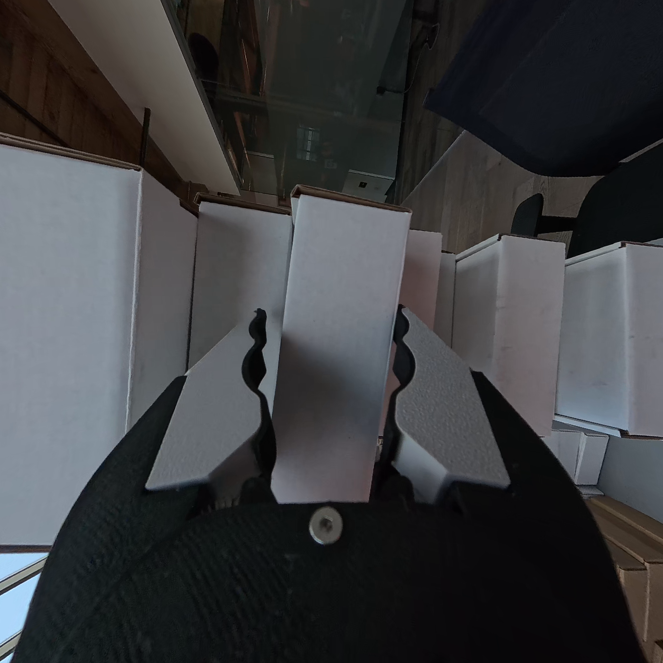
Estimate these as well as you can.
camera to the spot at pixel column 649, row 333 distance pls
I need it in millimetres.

approx. 220 millimetres

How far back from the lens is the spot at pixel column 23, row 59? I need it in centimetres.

approx. 194.7 centimetres

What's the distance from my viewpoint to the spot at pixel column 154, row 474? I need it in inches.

approx. 2.4 inches

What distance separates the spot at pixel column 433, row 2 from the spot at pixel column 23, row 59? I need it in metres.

approx. 4.293 metres

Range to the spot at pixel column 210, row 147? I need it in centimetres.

approx. 315.4 centimetres

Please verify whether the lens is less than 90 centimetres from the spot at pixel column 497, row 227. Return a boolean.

false

